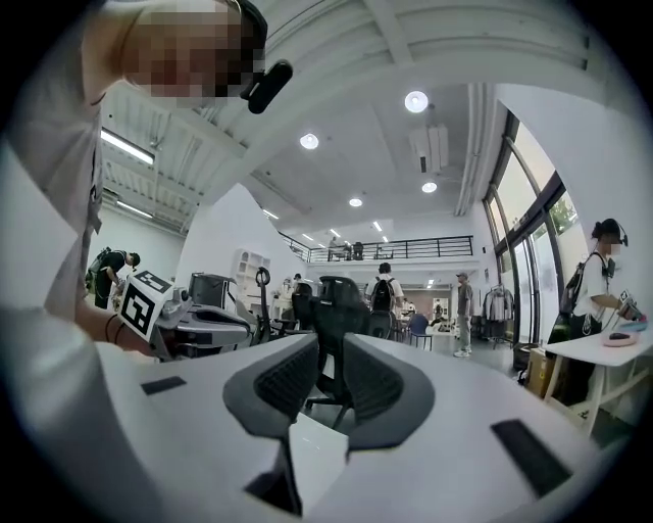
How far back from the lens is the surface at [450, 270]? Roughly 479.3 cm
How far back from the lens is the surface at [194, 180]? Roughly 208.7 cm
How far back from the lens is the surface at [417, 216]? Roughly 582.0 cm
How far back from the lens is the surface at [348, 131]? Roughly 349.5 cm
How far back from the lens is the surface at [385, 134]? Roughly 337.6 cm
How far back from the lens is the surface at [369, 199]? Roughly 635.9 cm
